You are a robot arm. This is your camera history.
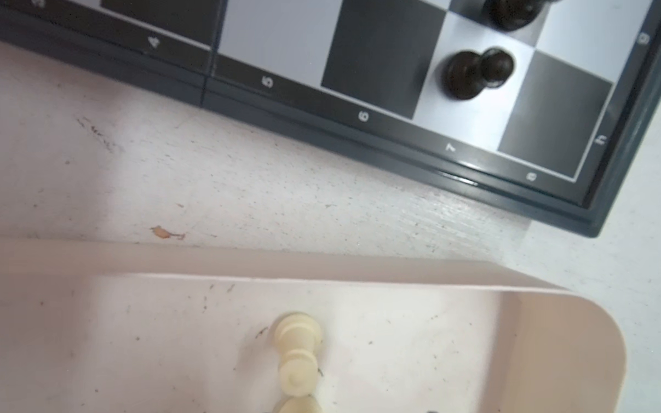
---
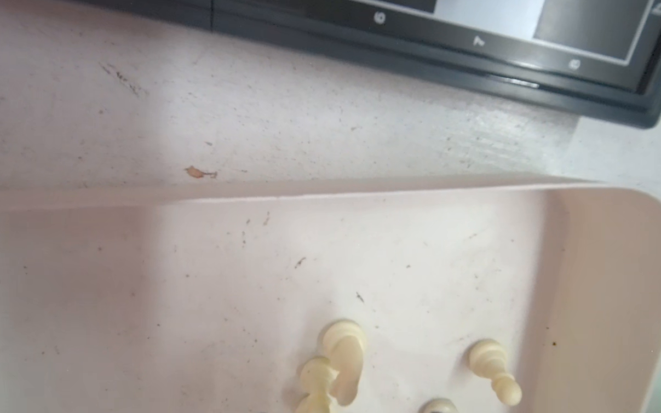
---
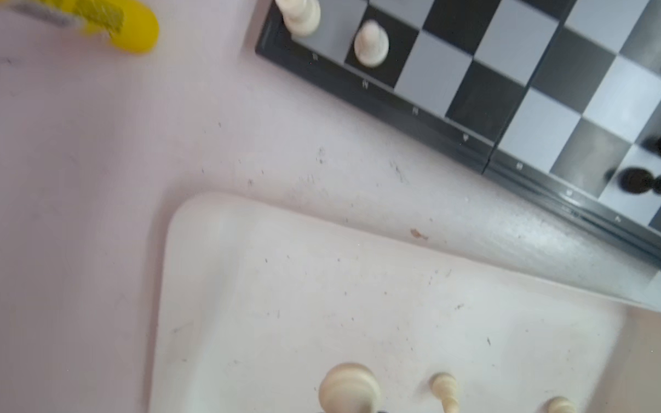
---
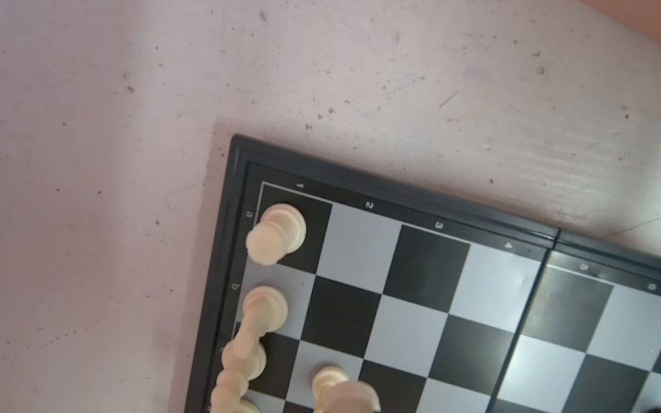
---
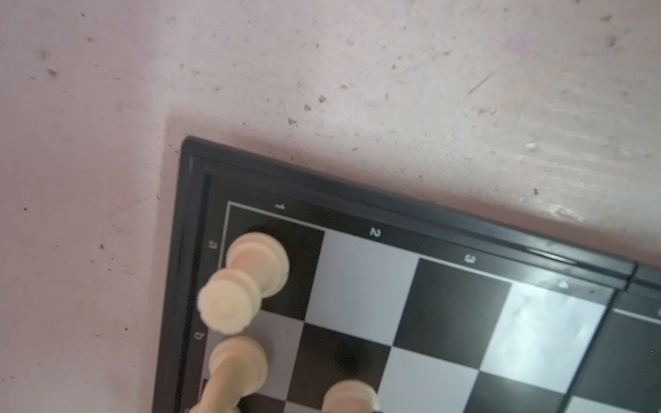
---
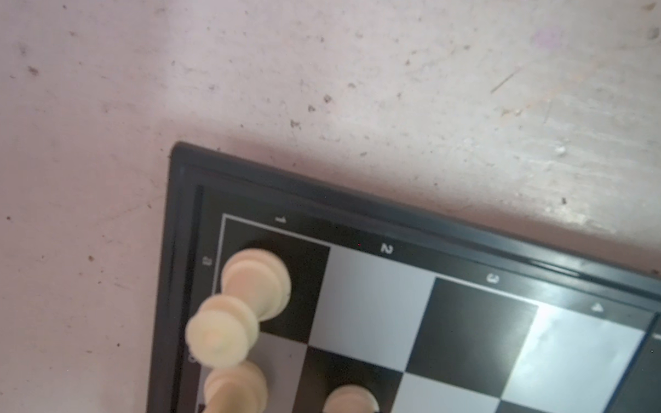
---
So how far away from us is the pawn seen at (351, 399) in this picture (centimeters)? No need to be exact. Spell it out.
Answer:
Ten centimetres.
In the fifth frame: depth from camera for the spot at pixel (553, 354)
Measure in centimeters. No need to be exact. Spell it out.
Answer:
Ten centimetres.
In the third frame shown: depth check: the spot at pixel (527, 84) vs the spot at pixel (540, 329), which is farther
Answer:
The spot at pixel (540, 329).
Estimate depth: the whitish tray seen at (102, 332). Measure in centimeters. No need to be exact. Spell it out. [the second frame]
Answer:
Fifteen centimetres.
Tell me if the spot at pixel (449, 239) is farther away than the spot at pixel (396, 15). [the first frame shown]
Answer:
Yes.
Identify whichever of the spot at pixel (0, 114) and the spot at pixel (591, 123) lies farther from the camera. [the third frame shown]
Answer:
The spot at pixel (0, 114).
